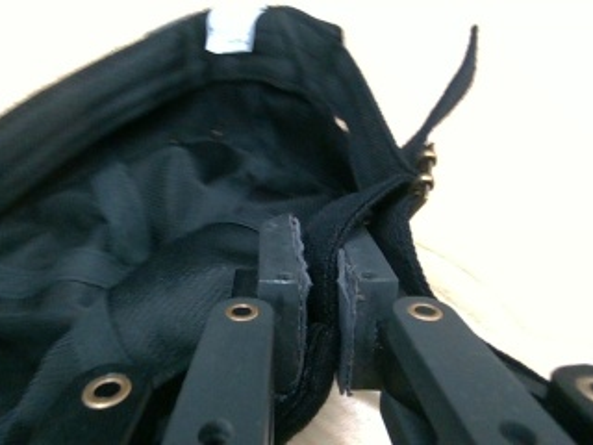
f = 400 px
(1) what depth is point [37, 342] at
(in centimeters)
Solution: 12.6 centimeters
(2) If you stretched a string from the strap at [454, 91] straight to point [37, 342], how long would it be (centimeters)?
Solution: 21.1 centimeters
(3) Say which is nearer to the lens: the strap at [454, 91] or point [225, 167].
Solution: Point [225, 167]
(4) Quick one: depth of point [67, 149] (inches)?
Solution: 6.9 inches
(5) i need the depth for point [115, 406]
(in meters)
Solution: 0.050 meters
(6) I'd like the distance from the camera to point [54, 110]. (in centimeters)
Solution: 16.7 centimeters
